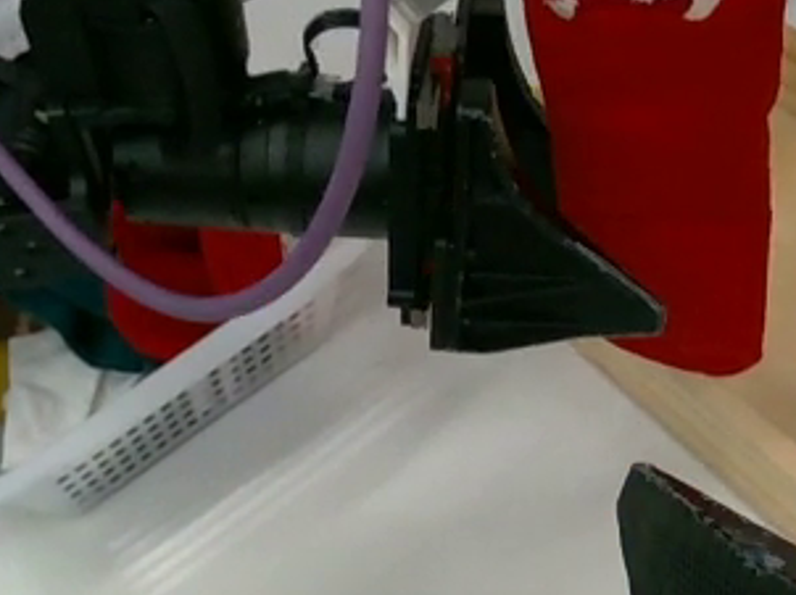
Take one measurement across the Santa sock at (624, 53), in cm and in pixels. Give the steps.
True size ≈ 7.0 cm
Endpoints: (533, 53), (781, 53)
Size in the image = 781 − 533 = 248 px
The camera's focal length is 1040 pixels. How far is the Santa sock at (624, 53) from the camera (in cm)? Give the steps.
Distance from the camera = focal length × true size / size in the image = 1040 × 7.0 / 248 = 29.4 cm
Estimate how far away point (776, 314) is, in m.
0.567
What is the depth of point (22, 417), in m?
0.557
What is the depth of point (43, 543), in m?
0.564
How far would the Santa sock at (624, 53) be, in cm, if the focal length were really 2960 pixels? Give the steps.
Distance from the camera = focal length × true size / size in the image = 2960 × 7.0 / 248 = 83.5 cm
